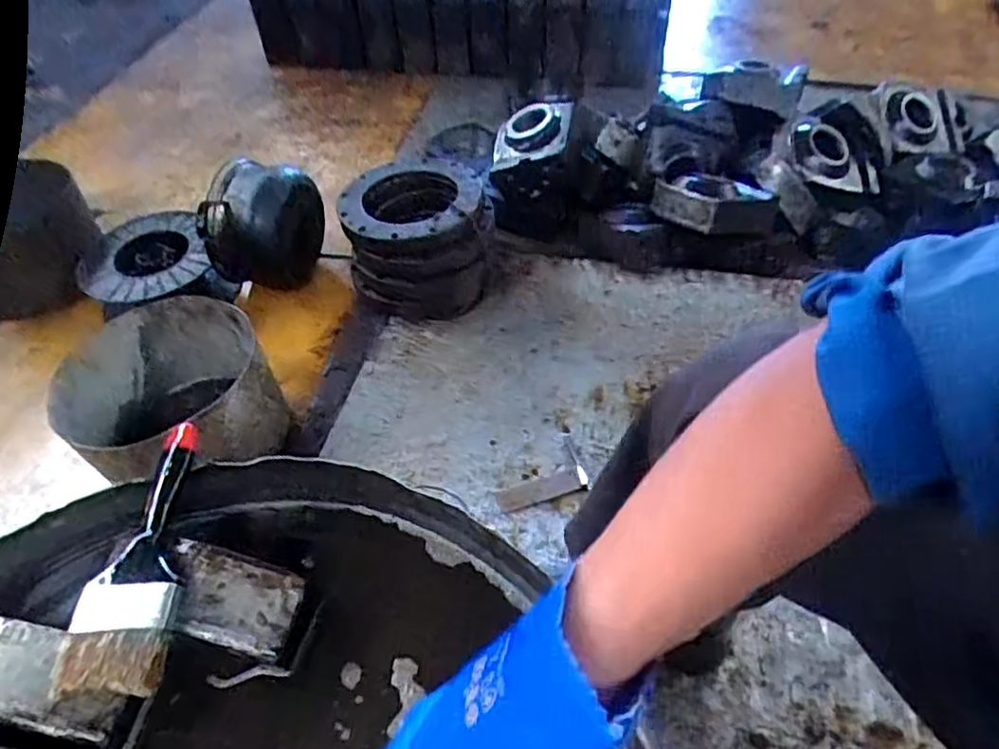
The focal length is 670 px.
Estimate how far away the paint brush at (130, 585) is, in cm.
48.6
